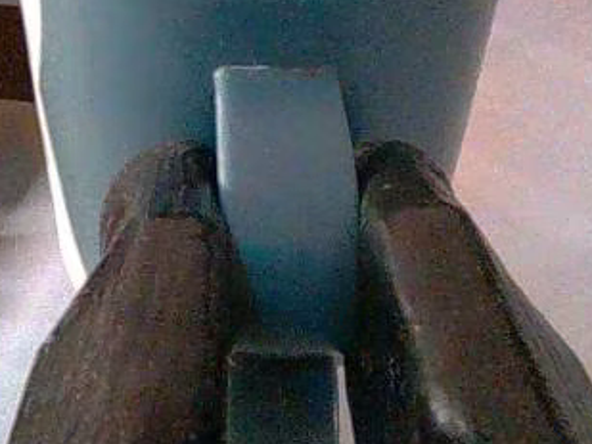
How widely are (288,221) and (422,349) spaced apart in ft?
0.066

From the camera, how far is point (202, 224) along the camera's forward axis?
0.073 metres

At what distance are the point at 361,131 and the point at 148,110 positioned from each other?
0.091ft

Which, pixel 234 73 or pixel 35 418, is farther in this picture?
pixel 234 73

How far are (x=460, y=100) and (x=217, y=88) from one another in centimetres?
4.7

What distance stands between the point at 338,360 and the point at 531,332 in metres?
0.025

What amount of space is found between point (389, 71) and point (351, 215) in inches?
0.94

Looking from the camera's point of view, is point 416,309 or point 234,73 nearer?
point 416,309

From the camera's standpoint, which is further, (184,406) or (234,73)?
(234,73)

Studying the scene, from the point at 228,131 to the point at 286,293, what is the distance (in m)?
0.018

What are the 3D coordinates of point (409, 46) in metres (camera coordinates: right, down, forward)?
(0.014, -0.021, 0.094)

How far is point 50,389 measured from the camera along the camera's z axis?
0.061 meters

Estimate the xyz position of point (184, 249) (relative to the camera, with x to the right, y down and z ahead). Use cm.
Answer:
(-1.0, 0.2, 6.9)

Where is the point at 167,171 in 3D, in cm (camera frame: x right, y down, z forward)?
(-1.4, -0.5, 8.3)

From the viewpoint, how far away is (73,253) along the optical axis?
0.467ft

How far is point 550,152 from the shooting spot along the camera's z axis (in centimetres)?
27.5

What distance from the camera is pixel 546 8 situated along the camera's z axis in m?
0.404

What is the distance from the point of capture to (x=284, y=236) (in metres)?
0.078

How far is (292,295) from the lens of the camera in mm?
78

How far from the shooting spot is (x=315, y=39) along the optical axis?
0.088 meters

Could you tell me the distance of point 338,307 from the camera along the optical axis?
79 millimetres
